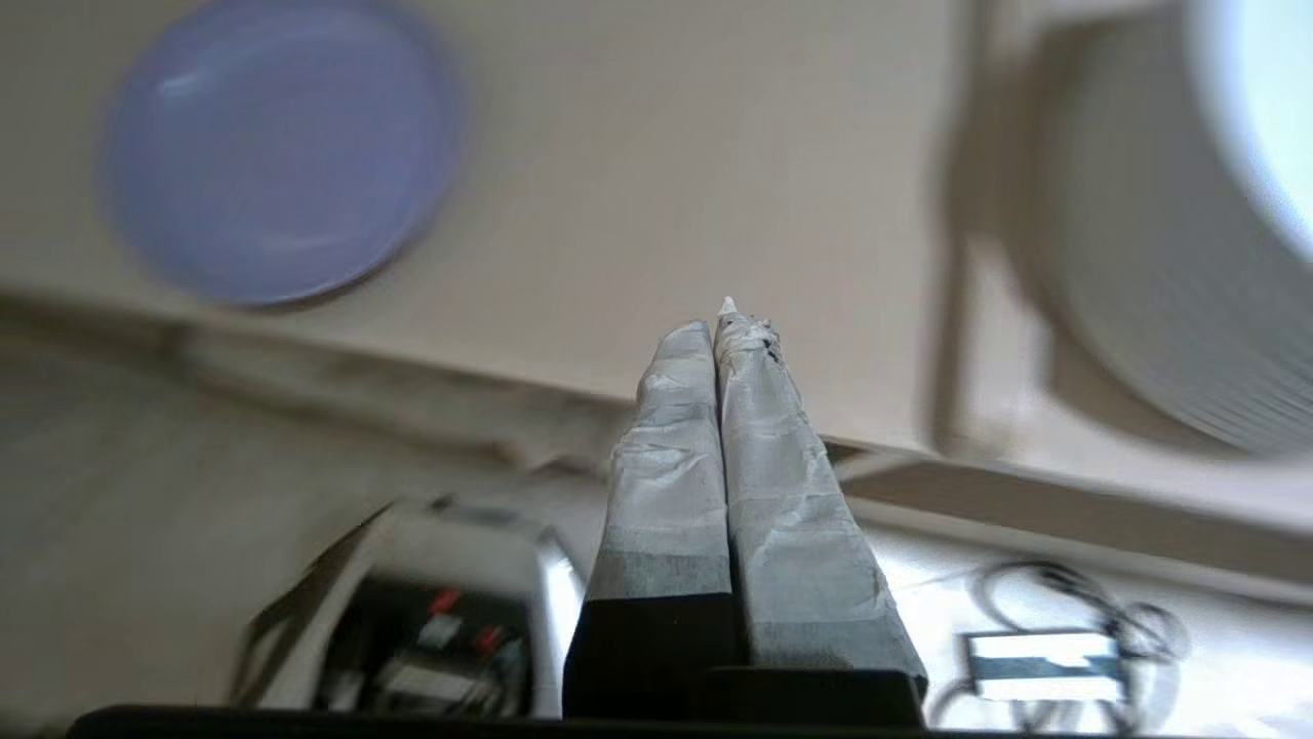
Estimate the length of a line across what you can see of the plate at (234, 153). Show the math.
Real size ≈ 19.1 cm
Edges: (100, 153), (461, 153)
Size in pixels = 461 - 100 = 361 px
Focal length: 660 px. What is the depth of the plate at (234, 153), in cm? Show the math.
Depth = focal length * real size / size in pixels = 660 * 19.1 / 361 = 34.9 cm
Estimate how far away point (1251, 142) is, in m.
0.214
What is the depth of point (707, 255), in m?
0.330
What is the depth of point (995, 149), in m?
0.316
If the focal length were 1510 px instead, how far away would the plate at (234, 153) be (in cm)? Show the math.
Depth = focal length * real size / size in pixels = 1510 * 19.1 / 361 = 79.9 cm
